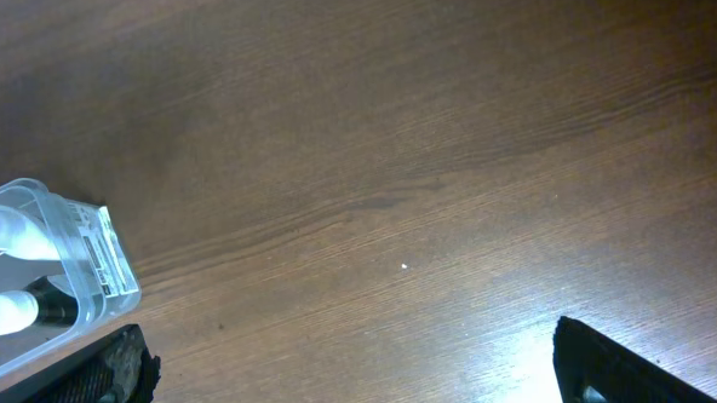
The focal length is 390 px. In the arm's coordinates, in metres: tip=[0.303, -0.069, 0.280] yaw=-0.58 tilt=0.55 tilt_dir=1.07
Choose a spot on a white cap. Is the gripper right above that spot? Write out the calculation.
White cap: pixel (7, 311)
Where the gripper would land: (349, 276)
Gap right in the picture ~ -0.245 m
Gap up in the picture ~ -0.022 m
Picture right, in the arm's axes = (cos(yaw), sin(yaw)) = (cos(-0.58), sin(-0.58)) = (0.836, -0.548)
Picture up, in the arm's axes = (-sin(yaw), cos(yaw)) = (0.548, 0.836)
Move = gap right * picture right + gap up * picture up = -0.245 * (0.836, -0.548) + (-0.022) * (0.548, 0.836) = (-0.217, 0.116) m
New position = tip + move = (0.303, -0.069) + (-0.217, 0.116) = (0.086, 0.047) m
Length of the move = sqrt((-0.217)**2 + 0.116**2) = 0.246 m
Lined up (within 0.02 m)? 0.246 >= 0.02, so no
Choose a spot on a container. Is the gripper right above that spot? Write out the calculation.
Container: pixel (91, 266)
Where the gripper would land: (349, 276)
Gap right in the picture ~ -0.216 m
Gap up in the picture ~ 0.009 m
Picture right, in the arm's axes = (cos(yaw), sin(yaw)) = (cos(-0.58), sin(-0.58)) = (0.836, -0.548)
Picture up, in the arm's axes = (-sin(yaw), cos(yaw)) = (0.548, 0.836)
Move = gap right * picture right + gap up * picture up = -0.216 * (0.836, -0.548) + 0.009 * (0.548, 0.836) = (-0.176, 0.126) m
New position = tip + move = (0.303, -0.069) + (-0.176, 0.126) = (0.127, 0.057) m
Length of the move = sqrt((-0.176)**2 + 0.126**2) = 0.216 m
Lined up (within 0.02 m)? 0.216 >= 0.02, so no
